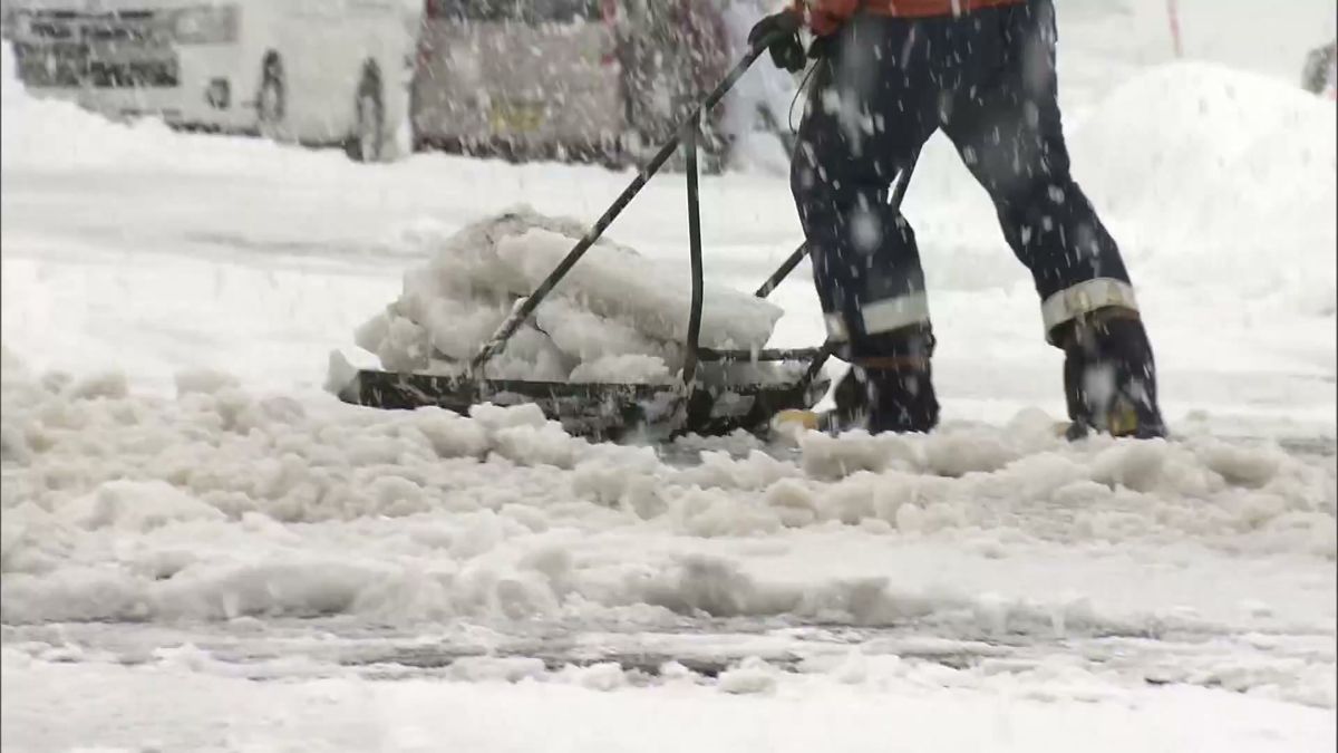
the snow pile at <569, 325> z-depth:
4.45 m.
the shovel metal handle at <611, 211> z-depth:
4.43 m.
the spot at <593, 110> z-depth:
4.31 m.
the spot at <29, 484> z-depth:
4.65 m.
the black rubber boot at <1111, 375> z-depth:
4.42 m.
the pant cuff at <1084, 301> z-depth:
4.33 m.
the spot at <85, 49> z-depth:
4.62 m.
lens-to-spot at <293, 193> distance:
4.72 m.
